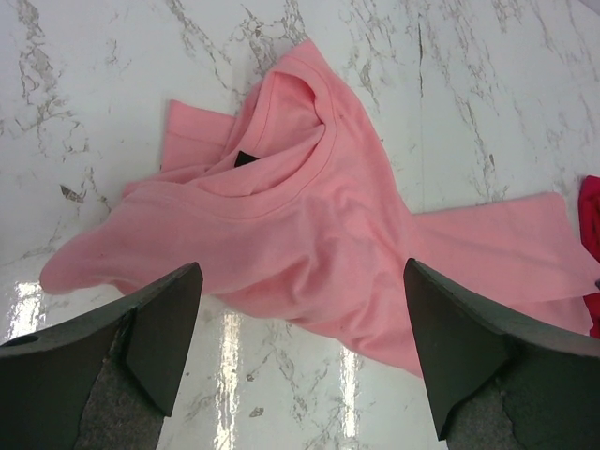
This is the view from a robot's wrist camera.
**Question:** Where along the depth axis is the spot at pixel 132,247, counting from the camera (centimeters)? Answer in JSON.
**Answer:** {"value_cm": 20.3}

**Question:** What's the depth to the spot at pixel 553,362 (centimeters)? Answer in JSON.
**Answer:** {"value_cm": 6.0}

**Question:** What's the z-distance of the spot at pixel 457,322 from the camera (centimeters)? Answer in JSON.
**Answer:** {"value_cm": 9.8}

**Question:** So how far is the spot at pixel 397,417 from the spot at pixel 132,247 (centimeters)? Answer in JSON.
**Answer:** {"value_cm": 26.2}

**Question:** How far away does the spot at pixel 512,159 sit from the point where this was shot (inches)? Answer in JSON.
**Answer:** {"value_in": 17.6}

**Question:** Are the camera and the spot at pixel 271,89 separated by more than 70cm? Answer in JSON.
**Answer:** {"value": false}

